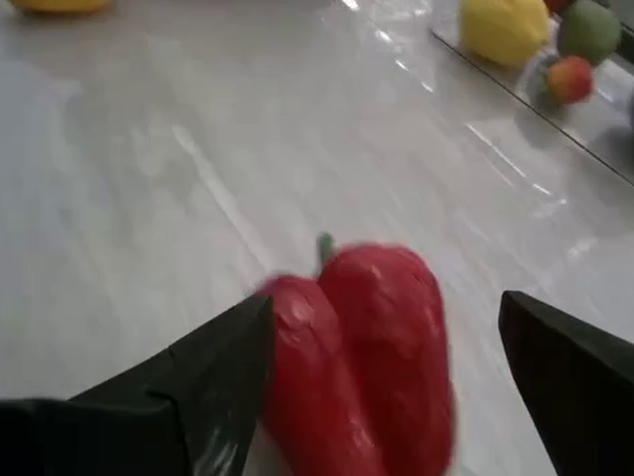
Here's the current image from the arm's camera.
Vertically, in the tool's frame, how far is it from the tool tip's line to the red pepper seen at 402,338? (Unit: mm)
17 mm down
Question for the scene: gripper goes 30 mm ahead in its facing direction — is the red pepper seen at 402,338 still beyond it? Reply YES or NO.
NO
